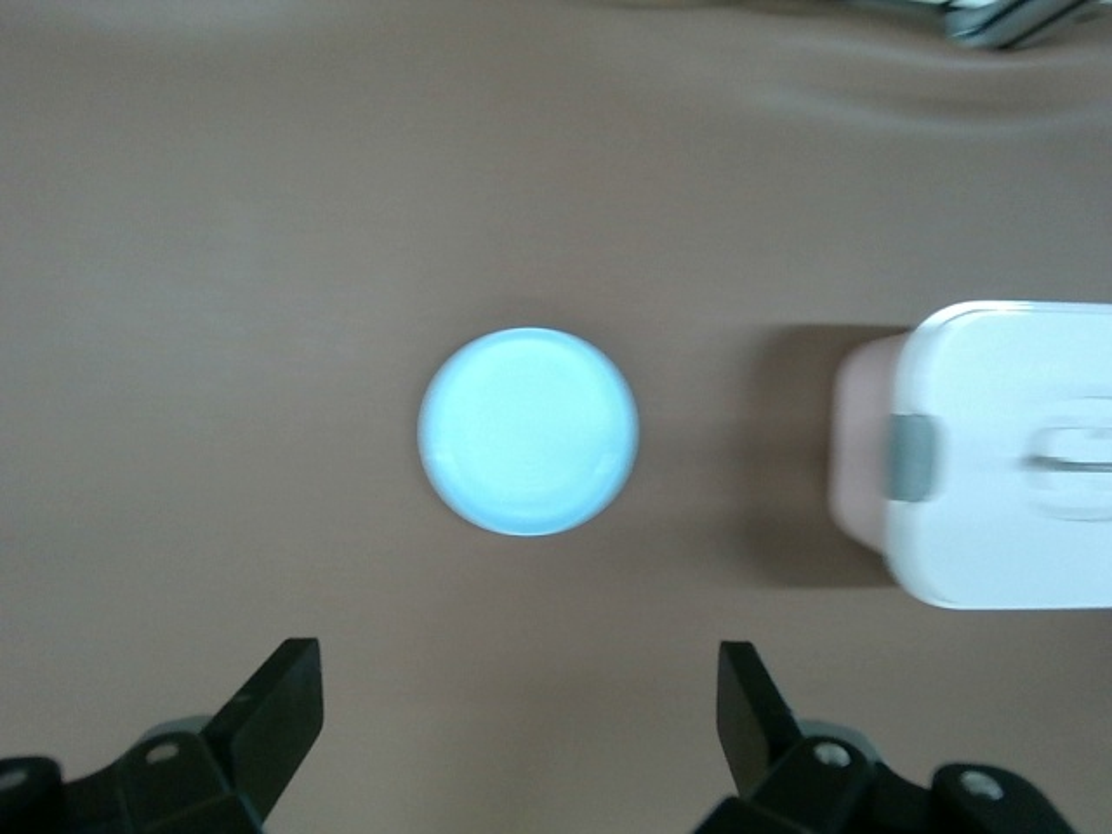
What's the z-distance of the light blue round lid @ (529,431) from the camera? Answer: ~61.5 centimeters
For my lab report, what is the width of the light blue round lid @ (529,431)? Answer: ~19.6 centimeters
